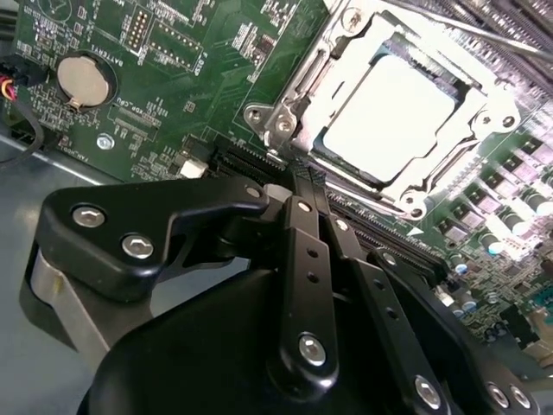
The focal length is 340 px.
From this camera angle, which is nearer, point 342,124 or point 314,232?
point 314,232

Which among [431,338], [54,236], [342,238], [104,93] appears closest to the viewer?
[54,236]

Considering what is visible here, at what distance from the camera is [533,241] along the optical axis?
0.595 feet

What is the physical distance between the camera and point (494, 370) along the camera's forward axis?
8.3 cm

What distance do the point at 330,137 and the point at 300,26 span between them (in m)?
0.044

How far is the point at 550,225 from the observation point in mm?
175

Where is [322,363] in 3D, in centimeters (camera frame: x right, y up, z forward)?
(0.9, -2.8, 6.1)

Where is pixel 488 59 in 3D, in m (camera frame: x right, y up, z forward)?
(0.083, 0.057, 0.132)

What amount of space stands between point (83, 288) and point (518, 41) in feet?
0.537

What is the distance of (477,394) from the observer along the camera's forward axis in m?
0.075

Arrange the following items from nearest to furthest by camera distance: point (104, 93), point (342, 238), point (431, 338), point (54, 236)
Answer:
point (54, 236)
point (431, 338)
point (342, 238)
point (104, 93)

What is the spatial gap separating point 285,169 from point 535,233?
13.8cm

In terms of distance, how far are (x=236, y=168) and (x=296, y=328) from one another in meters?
0.101

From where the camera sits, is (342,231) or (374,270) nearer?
(374,270)

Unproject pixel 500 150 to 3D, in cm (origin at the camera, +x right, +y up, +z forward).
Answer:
(10.2, 2.5, 15.3)

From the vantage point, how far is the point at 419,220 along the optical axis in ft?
0.577

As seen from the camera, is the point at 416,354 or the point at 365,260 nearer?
the point at 416,354

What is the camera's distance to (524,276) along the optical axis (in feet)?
0.640

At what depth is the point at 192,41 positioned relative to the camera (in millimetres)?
133

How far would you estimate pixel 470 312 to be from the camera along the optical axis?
0.213 m

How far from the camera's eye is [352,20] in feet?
0.402

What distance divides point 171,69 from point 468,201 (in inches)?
5.93

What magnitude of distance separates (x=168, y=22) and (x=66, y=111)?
0.061 m
